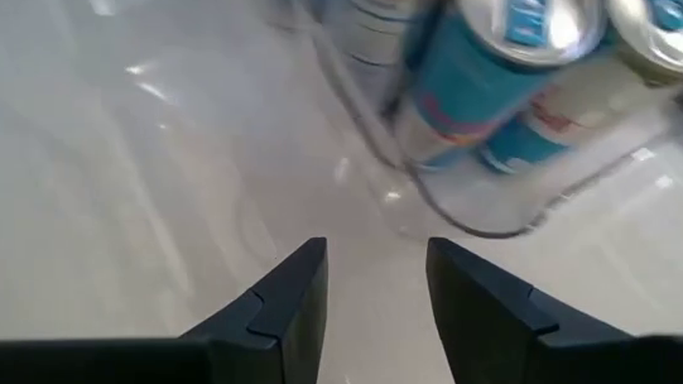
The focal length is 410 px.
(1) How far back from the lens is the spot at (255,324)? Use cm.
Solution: Approximately 6.3 cm.
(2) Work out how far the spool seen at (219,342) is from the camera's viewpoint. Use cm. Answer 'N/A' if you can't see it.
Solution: N/A
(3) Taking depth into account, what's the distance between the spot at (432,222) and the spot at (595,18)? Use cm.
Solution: Approximately 14.4 cm.
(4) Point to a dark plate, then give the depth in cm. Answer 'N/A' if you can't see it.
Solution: N/A
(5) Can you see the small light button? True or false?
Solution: False.
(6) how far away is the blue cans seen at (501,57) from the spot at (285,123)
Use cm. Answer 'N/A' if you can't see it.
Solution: Approximately 15.7 cm.
